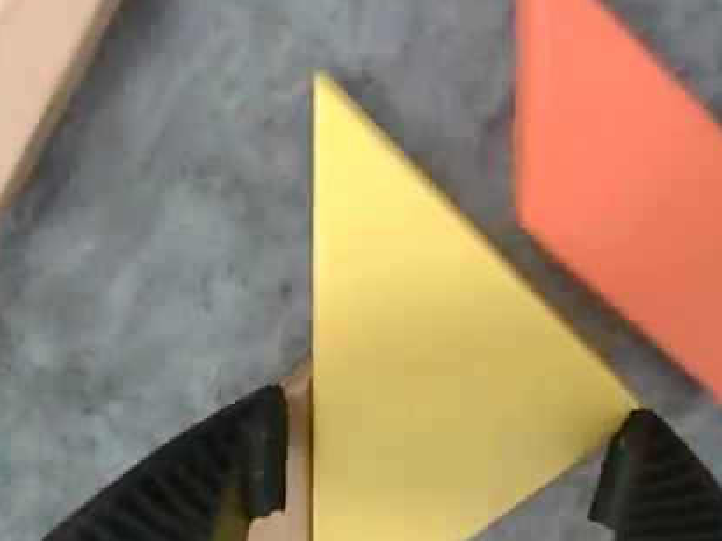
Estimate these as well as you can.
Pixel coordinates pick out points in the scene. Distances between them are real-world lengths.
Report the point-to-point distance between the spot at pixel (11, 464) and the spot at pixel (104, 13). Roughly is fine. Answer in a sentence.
I get 3 inches.
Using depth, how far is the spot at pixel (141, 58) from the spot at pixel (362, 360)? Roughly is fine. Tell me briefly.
2 inches
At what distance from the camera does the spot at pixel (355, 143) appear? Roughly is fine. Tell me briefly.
Estimated at 4 inches.
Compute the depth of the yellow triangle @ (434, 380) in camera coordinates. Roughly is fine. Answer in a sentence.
That's 4 inches.
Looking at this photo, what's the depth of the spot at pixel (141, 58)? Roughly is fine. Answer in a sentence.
That's 4 inches.
